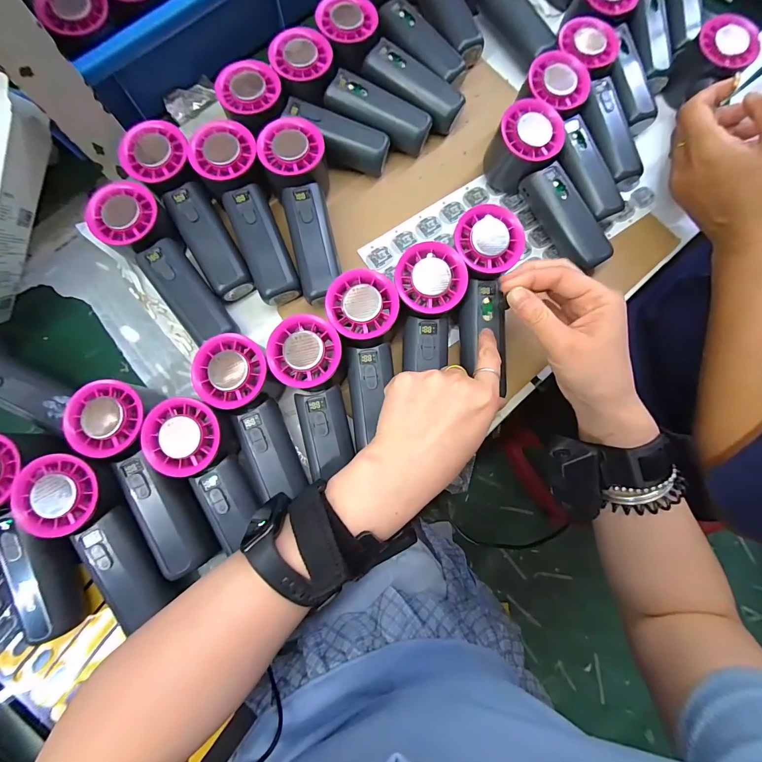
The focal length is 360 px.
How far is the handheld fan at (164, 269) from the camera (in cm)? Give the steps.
Edge pixels: (98, 189), (233, 332)
Actual span: about 17.4 cm
Span in pixels = sqrt((233 - 98)^2 + (332 - 189)^2) = 197 px
Depth = focal length * actual span / span in pixels = 360 * 17.4 / 197 = 31.8 cm
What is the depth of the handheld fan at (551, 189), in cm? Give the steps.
Edge pixels: (517, 101), (585, 272)
Actual span: about 16.7 cm
Span in pixels = sqrt((585 - 517)^2 + (272 - 101)^2) = 184 px
Depth = focal length * actual span / span in pixels = 360 * 16.7 / 184 = 32.7 cm
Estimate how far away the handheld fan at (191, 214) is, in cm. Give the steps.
Edge pixels: (133, 126), (253, 289)
Actual span: about 18.1 cm
Span in pixels = sqrt((253 - 133)^2 + (289 - 126)^2) = 202 px
Depth = focal length * actual span / span in pixels = 360 * 18.1 / 202 = 32.3 cm
